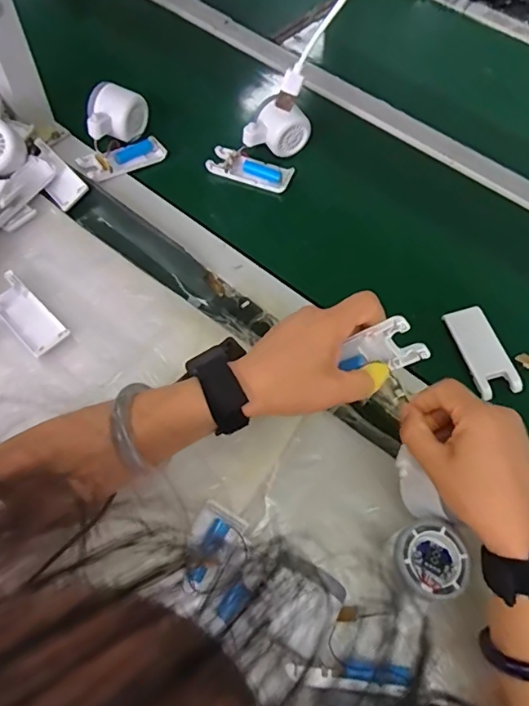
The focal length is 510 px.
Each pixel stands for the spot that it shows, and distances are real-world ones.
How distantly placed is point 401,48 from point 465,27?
144 mm

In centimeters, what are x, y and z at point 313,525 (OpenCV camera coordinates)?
(4.7, 16.6, 48.8)

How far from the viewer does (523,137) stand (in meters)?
0.740

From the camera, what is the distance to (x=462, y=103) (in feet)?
2.487

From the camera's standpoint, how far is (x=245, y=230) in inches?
30.66

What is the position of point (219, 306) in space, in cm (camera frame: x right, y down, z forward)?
(-4.9, -5.1, 55.2)

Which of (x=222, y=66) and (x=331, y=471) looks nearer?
(x=331, y=471)

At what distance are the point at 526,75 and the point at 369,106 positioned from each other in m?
0.279

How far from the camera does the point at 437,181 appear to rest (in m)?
0.729

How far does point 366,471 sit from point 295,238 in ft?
1.422

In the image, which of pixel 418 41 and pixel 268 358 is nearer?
pixel 268 358

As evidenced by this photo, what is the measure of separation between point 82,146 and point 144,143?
0.076m

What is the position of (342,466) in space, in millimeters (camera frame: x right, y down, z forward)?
(74, 108, 484)

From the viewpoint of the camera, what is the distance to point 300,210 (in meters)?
0.767

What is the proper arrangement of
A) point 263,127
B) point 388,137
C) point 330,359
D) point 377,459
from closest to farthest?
point 330,359
point 377,459
point 263,127
point 388,137

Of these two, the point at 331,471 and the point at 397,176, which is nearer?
the point at 331,471

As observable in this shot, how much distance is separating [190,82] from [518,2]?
1.903 feet

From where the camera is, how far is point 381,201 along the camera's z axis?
0.761 meters

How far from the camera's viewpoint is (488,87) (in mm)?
773

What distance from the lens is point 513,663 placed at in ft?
1.061

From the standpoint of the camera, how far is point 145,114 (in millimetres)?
635

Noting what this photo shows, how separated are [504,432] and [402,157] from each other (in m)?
0.496

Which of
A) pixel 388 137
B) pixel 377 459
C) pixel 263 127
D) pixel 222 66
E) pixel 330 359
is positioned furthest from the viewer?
pixel 222 66
